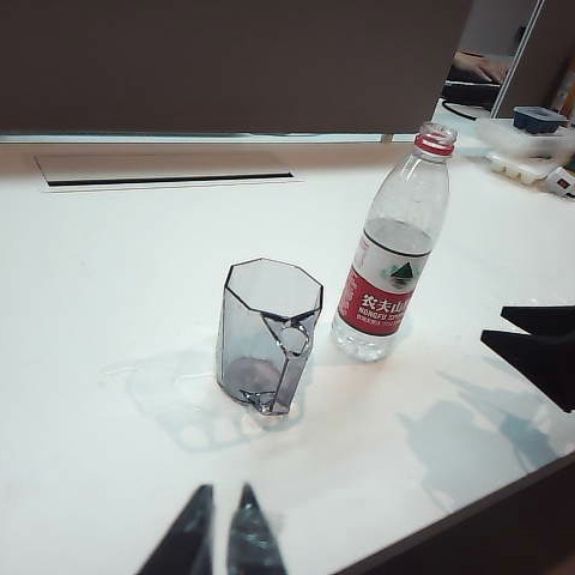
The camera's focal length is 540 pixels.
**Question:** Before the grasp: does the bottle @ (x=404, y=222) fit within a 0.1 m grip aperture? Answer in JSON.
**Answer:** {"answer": true}

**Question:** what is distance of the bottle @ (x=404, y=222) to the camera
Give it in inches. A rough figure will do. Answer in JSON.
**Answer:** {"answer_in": 18}

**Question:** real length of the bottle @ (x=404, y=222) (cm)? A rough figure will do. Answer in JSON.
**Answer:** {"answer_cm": 23}

